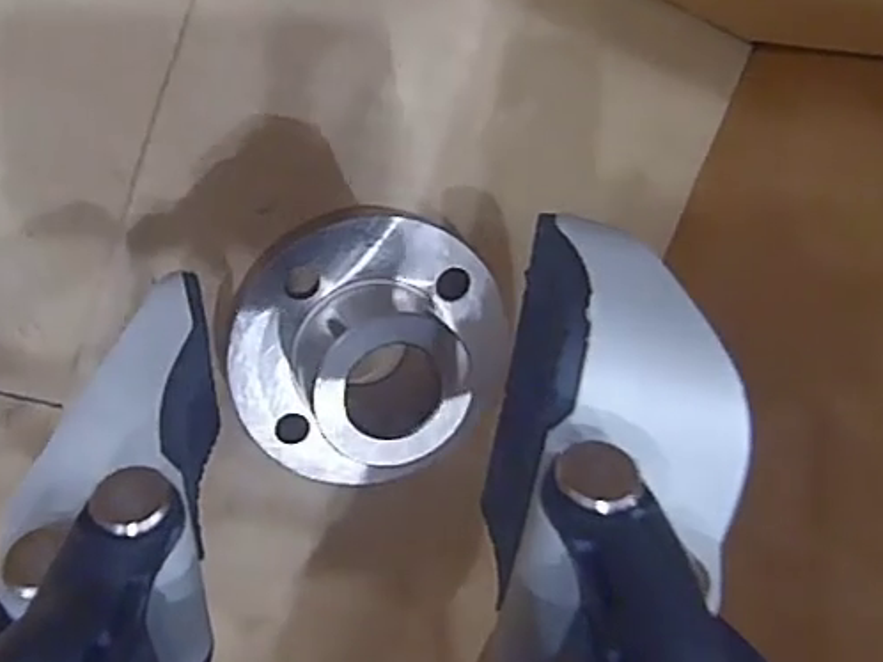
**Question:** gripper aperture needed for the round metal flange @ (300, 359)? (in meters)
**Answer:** 0.055

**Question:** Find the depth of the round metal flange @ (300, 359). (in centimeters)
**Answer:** 16.0

